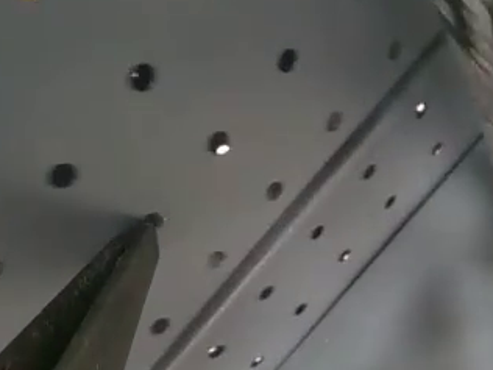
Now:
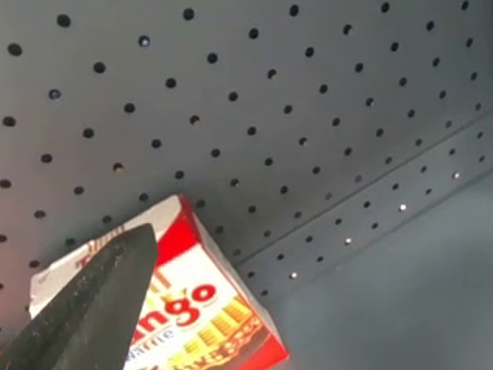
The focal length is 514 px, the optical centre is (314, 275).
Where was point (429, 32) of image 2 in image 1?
out of view
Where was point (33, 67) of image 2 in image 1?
out of view
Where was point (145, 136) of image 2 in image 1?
out of view
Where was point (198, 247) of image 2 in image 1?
out of view
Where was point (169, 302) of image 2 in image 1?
out of view
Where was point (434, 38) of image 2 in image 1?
out of view
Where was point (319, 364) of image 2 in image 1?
out of view
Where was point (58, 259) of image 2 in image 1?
out of view
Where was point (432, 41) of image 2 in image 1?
out of view
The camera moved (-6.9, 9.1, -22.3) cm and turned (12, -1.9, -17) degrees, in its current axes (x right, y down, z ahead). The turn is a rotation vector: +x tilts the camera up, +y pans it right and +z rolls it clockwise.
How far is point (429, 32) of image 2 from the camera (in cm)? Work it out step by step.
In image 1: out of view, so can't triangulate
Depth by eye ~ 31.5 cm
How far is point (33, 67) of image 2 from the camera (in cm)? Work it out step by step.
In image 1: out of view, so can't triangulate
Depth by eye ~ 23.4 cm
